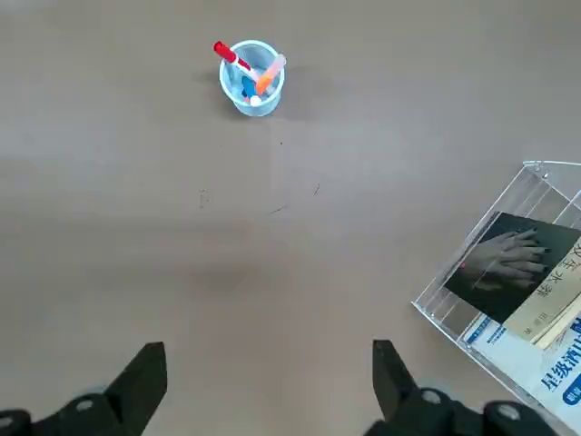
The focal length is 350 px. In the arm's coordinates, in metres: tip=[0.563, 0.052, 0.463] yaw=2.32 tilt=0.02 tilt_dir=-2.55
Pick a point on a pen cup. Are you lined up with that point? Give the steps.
Pen cup: at (251, 75)
Where the gripper would land: (286, 226)
Error right in the image ~ -0.049 m
Error up in the image ~ 0.230 m
Image right, in the arm's axes = (cos(yaw), sin(yaw)) = (cos(2.32), sin(2.32)) = (-0.681, 0.732)
Image up, in the arm's axes = (-sin(yaw), cos(yaw)) = (-0.732, -0.681)
Move = error right * image right + error up * image up = -0.049 * (-0.681, 0.732) + 0.230 * (-0.732, -0.681) = (-0.135, -0.192) m
Goal = tip + move = (0.563, 0.052) + (-0.135, -0.192) = (0.428, -0.140) m
Length of the move = sqrt((-0.135)**2 + (-0.192)**2) = 0.235 m
Lined up (within 0.02 m)? 0.235 >= 0.02, so no
